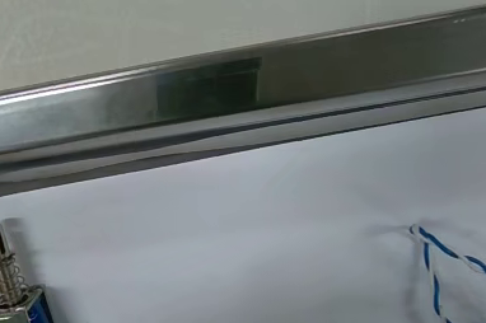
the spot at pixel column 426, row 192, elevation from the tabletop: 0.000m
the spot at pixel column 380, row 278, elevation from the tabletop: 0.000m
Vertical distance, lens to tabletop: 0.135m
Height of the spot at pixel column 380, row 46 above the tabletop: 0.031m
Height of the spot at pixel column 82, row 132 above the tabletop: 0.031m
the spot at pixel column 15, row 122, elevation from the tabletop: 0.031m
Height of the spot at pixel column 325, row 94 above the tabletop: 0.031m
